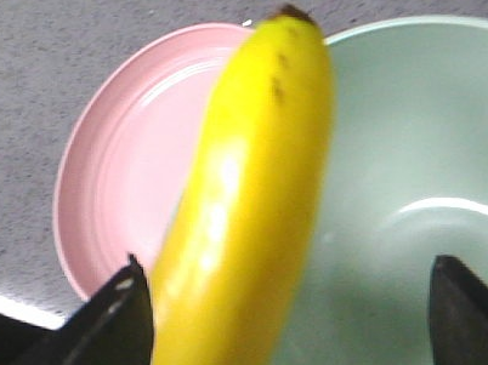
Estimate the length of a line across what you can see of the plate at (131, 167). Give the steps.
Physical size ≈ 18.8 cm
Edges: (74, 289), (183, 28)
Size in the image = √((183 - 74)² + (289 - 28)²) = 283 px
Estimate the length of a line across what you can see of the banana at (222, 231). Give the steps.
Physical size ≈ 3.6 cm
Edges: (175, 216), (304, 259)
Size in the image = √((304 - 175)² + (259 - 216)²) = 136 px
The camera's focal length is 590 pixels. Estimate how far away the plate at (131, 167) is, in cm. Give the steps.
Depth = focal length · physical size / size in the image = 590 · 18.8 / 283 = 39.2 cm
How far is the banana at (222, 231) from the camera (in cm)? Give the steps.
Depth = focal length · physical size / size in the image = 590 · 3.6 / 136 = 15.6 cm
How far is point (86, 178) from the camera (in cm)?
42.7
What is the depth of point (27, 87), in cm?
53.5
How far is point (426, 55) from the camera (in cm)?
23.7
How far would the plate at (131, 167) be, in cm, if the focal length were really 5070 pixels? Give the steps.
Depth = focal length · physical size / size in the image = 5070 · 18.8 / 283 = 336.8 cm
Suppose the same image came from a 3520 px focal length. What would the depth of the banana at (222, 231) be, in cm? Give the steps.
Depth = focal length · physical size / size in the image = 3520 · 3.6 / 136 = 93.2 cm
